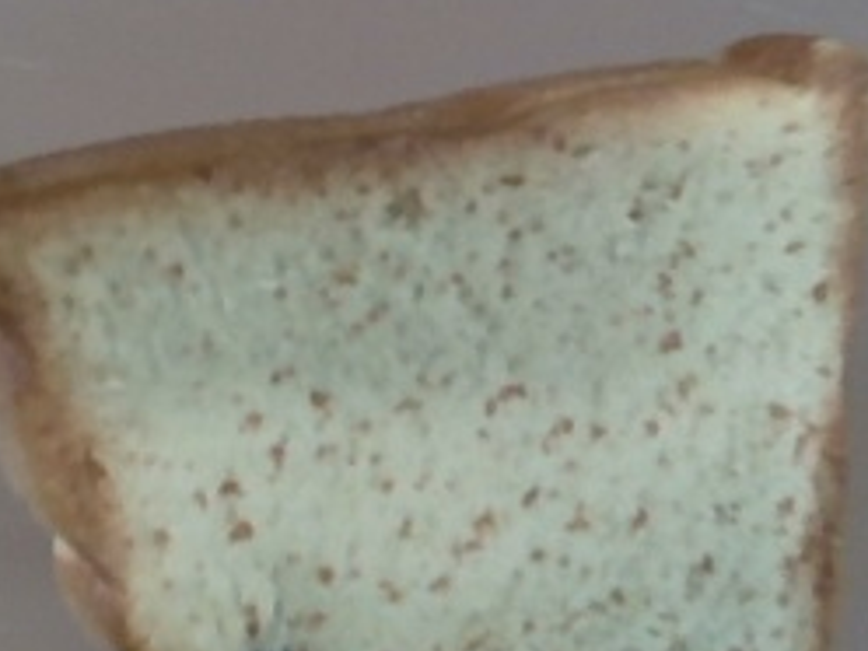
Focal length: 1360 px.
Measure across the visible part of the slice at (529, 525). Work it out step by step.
Actual size ≈ 9.8 cm
Endpoints: (70, 600), (837, 476)
Size in pixels = √((837 − 70)² + (600 − 476)²) = 777 px
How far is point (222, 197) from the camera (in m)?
0.14
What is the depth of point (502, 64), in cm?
38.9
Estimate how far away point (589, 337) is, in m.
0.16
